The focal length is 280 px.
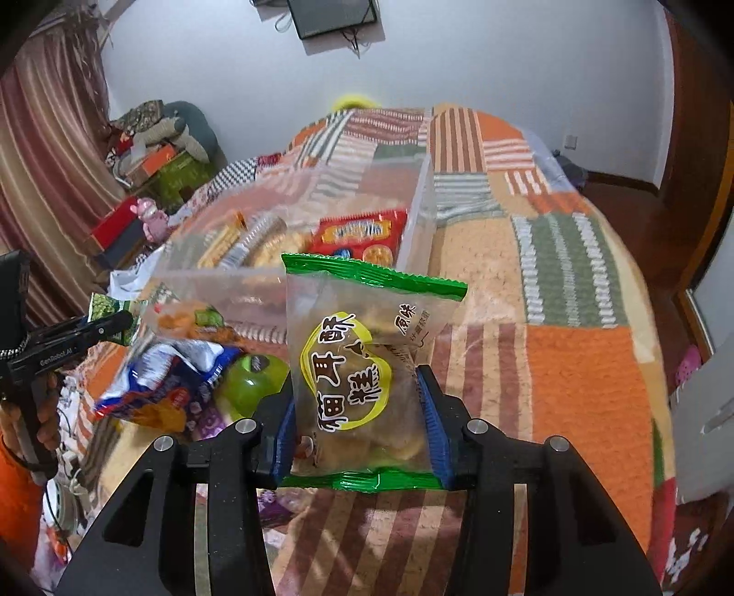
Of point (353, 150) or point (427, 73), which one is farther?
point (427, 73)

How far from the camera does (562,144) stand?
3.764ft

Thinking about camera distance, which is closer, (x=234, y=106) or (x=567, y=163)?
(x=567, y=163)

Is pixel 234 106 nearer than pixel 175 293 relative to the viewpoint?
No

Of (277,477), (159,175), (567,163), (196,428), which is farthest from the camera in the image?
(159,175)

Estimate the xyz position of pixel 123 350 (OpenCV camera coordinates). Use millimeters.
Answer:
(-364, 70, 322)

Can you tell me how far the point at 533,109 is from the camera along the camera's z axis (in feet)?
3.45

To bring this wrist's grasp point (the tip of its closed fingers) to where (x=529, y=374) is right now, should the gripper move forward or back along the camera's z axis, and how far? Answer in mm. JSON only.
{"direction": "forward", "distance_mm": 29}

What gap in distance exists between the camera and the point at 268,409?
83 mm

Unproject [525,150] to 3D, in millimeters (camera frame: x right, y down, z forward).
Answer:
(336, -311, 436)

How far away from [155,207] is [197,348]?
107.2 cm

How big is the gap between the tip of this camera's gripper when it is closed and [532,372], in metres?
0.12

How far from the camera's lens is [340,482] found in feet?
0.31

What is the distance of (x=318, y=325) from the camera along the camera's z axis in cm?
9.7

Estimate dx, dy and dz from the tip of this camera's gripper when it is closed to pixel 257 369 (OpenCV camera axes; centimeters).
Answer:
(-6.0, 0.1, 2.5)

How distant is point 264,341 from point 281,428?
16.4 centimetres

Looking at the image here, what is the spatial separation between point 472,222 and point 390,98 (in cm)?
137.1

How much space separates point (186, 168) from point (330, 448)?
1.79 meters

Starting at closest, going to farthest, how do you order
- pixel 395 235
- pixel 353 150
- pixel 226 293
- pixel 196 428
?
pixel 196 428 < pixel 226 293 < pixel 395 235 < pixel 353 150

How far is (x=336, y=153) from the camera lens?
532mm

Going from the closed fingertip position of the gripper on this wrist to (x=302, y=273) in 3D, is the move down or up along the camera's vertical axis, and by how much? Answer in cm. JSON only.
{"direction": "up", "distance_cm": 5.0}

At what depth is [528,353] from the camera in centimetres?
16.8

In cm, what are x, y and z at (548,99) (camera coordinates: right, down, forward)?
(102.9, -111.7, 96.9)

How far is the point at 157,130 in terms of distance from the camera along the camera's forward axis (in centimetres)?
115.0

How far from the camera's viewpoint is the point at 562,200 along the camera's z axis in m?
0.24

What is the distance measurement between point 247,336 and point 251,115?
1.65 meters

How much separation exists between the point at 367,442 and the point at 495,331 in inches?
5.50
